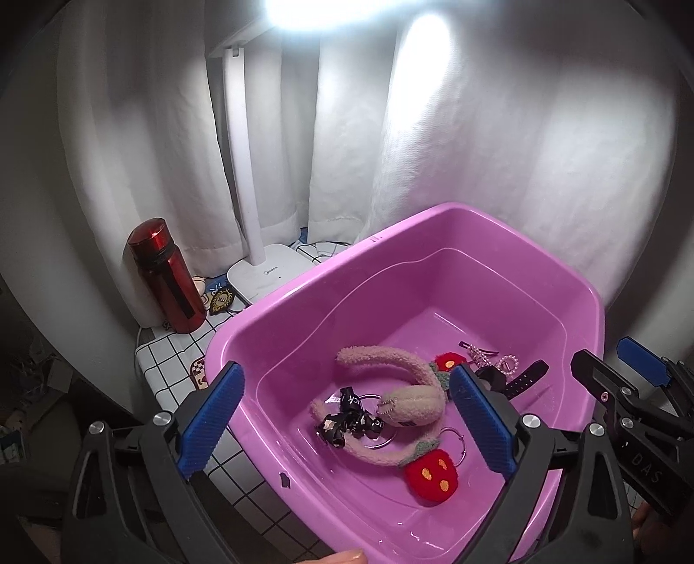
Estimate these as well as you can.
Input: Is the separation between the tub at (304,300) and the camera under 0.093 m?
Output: No.
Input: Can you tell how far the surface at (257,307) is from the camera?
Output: 0.186 m.
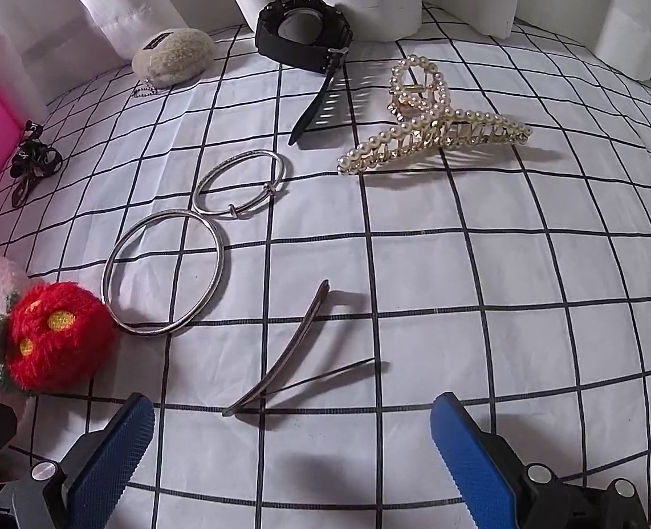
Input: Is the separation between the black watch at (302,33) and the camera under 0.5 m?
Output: Yes.
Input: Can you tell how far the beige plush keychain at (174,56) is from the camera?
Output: 0.222 m.
